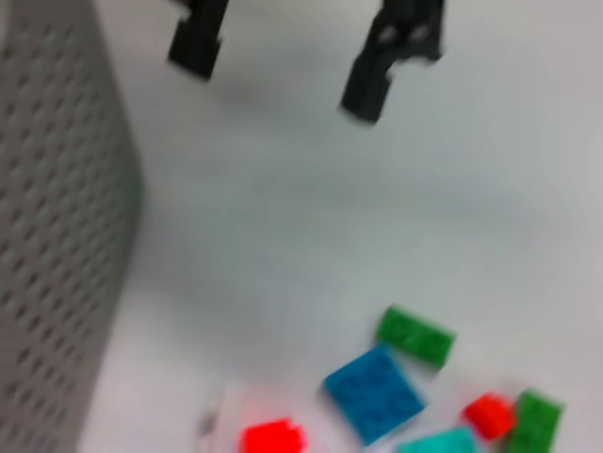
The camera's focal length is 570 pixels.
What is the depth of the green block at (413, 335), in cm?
23.4
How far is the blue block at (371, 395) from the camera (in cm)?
23.3
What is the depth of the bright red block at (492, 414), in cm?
22.8
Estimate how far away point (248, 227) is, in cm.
28.0
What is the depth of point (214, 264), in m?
0.270
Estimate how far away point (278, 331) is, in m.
0.255
